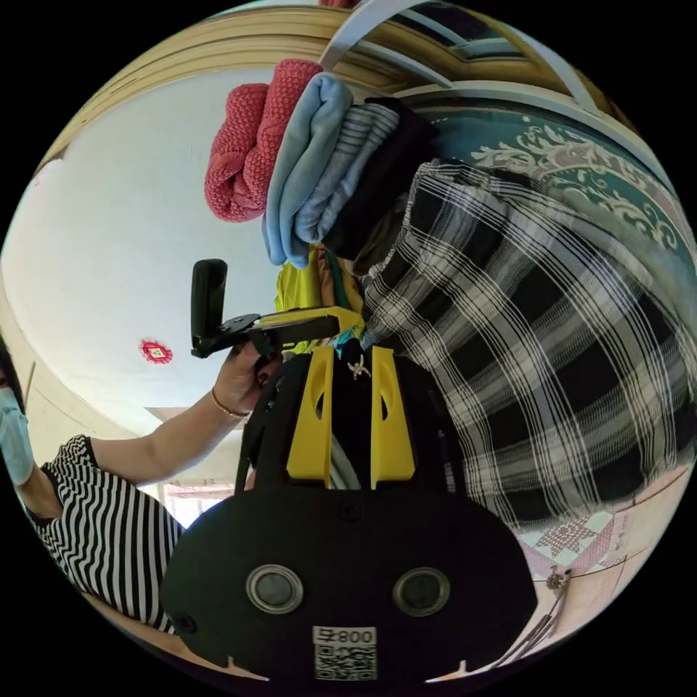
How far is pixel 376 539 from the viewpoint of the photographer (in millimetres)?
39

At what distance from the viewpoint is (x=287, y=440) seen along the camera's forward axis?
0.069m

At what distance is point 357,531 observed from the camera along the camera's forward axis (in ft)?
0.133

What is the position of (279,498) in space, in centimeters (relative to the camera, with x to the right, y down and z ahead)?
(-1.9, 3.9, 4.7)

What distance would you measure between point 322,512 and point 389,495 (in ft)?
0.061

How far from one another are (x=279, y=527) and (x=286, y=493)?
0.033ft

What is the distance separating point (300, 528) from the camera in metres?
0.041

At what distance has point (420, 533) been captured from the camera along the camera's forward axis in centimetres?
3.9

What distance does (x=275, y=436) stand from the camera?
69 mm

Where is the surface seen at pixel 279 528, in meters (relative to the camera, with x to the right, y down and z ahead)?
(-0.017, 0.045, 0.040)

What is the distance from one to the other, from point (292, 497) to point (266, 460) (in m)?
0.020

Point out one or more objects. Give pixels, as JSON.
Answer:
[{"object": "plaid pants", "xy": [552, 327]}]

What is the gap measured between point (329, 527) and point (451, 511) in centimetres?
3.4

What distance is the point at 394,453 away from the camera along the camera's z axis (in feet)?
0.217

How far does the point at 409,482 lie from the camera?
59 millimetres
